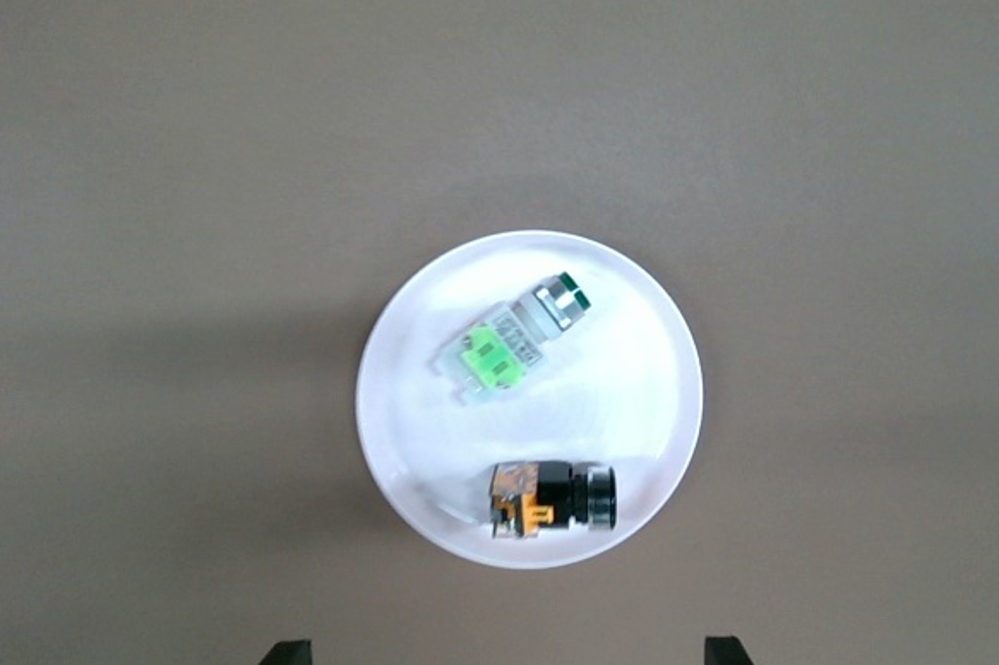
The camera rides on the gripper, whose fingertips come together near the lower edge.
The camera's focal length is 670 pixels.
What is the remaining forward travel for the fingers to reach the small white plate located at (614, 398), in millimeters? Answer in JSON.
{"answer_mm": 215}

